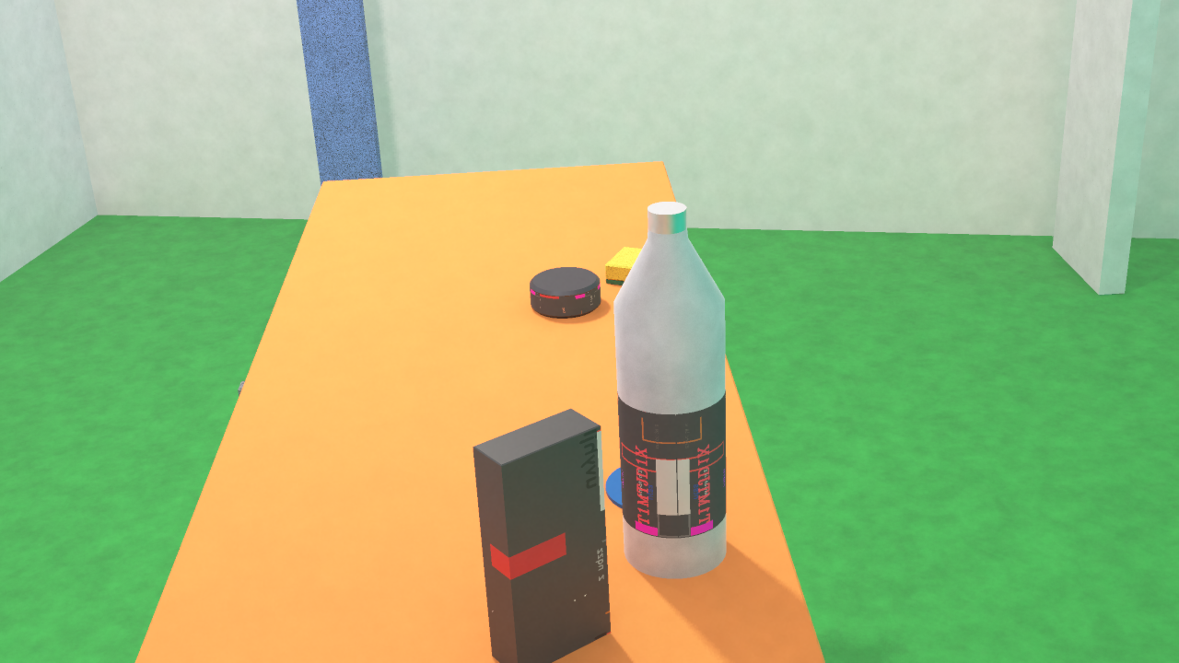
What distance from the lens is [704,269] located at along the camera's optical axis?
1085 millimetres

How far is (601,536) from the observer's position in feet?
3.466

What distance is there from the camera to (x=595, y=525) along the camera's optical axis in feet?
3.442

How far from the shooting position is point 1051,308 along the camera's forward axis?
151.91 inches

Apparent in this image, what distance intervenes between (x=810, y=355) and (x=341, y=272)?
205.1 cm

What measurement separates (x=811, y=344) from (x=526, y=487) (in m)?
2.801

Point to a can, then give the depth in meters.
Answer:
(565, 292), 1.640 meters

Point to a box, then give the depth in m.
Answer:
[543, 538], 1.020 m

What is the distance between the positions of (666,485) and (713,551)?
8.2 cm

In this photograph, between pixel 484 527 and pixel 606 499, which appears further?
pixel 606 499

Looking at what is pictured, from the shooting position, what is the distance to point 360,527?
1.256 meters

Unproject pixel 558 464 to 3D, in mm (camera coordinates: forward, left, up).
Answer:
(1006, 22, -96)

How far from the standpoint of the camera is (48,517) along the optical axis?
309.3cm

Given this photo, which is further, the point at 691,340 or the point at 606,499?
the point at 606,499

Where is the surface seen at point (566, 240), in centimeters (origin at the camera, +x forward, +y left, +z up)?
(189.0, 3.1, 12.3)

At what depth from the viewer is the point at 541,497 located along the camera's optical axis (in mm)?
1006

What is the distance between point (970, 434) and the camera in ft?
10.644

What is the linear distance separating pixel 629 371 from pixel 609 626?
0.201 meters

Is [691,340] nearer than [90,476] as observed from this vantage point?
Yes
